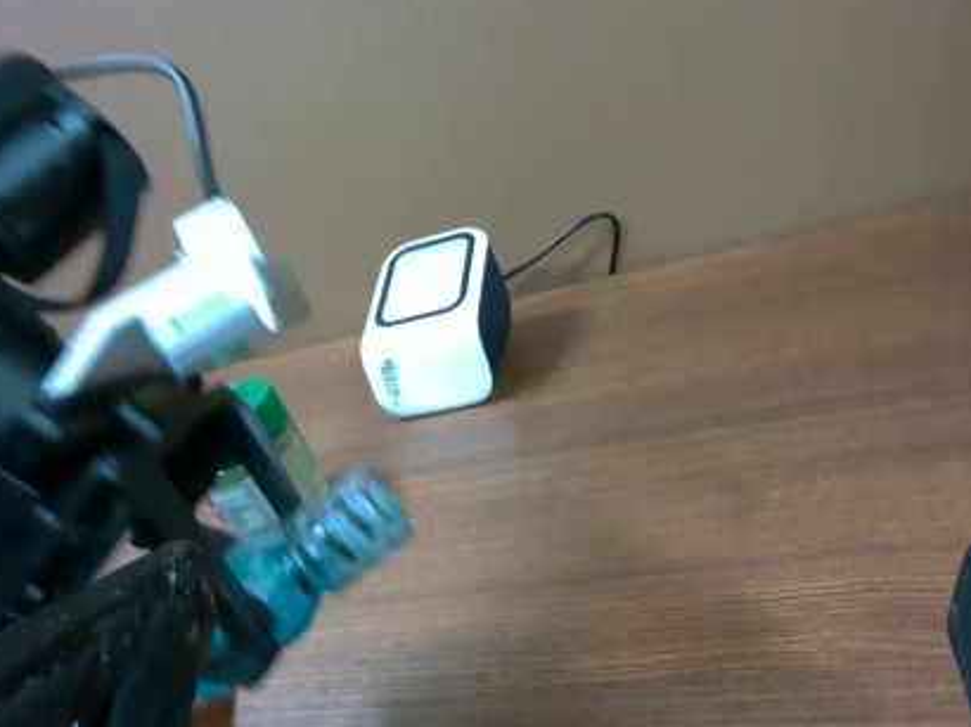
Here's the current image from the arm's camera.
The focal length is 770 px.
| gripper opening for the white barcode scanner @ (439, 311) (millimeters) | 104 |
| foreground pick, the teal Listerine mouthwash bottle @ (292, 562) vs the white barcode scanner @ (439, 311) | teal Listerine mouthwash bottle |
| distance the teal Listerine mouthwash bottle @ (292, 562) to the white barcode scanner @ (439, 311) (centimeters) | 30 |
